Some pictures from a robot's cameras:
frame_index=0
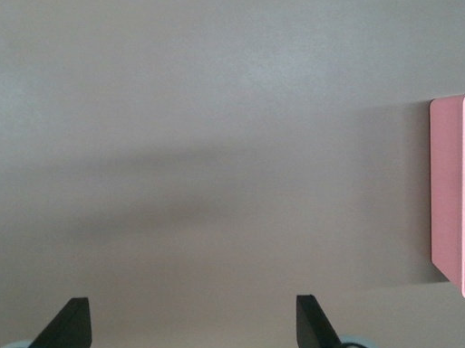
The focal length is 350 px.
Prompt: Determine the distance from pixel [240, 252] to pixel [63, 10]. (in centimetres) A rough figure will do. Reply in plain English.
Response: ~51 cm

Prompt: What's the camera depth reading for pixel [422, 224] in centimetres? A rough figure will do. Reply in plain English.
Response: About 64 cm.

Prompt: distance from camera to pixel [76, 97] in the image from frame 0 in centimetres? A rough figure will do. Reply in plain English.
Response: It's roughly 59 cm from the lens.

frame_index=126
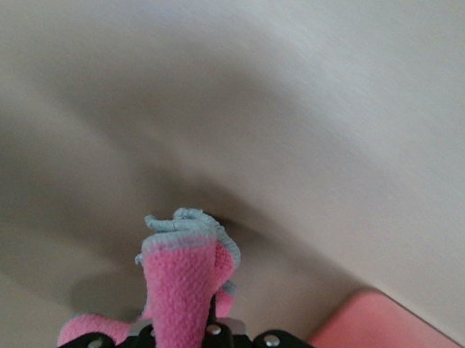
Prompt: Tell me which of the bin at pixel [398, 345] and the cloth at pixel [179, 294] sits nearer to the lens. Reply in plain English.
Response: The cloth is nearer the lens.

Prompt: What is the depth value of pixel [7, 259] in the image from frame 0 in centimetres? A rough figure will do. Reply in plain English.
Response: 64 cm or so.

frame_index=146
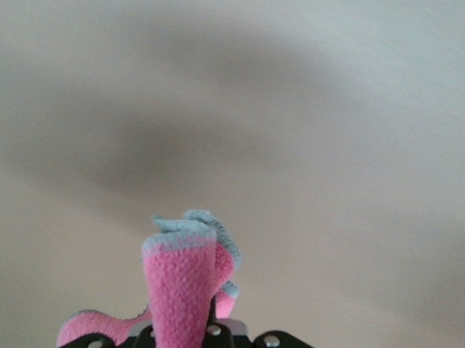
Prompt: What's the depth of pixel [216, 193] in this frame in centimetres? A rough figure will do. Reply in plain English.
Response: About 39 cm.

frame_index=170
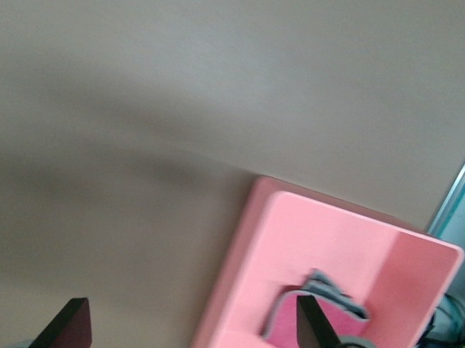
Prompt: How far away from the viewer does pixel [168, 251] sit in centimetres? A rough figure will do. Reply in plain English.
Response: Roughly 46 cm.

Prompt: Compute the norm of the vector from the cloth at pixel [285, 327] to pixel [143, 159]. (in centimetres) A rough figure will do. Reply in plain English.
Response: Approximately 31 cm.

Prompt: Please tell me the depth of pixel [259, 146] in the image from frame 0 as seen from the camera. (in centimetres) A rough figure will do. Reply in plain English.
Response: About 61 cm.

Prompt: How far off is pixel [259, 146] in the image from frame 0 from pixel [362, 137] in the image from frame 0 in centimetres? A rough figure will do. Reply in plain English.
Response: About 17 cm.

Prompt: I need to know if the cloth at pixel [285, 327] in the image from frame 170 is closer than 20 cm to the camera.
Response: No

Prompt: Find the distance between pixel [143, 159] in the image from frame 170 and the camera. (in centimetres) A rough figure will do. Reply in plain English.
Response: The camera is 43 cm from pixel [143, 159] in the image from frame 170.

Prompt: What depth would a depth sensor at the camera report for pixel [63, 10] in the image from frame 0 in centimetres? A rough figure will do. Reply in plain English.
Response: The camera is 56 cm from pixel [63, 10] in the image from frame 0.

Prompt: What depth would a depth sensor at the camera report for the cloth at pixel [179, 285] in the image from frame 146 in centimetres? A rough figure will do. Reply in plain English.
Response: Approximately 10 cm.

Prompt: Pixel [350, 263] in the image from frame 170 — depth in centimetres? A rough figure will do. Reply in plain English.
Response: Roughly 50 cm.

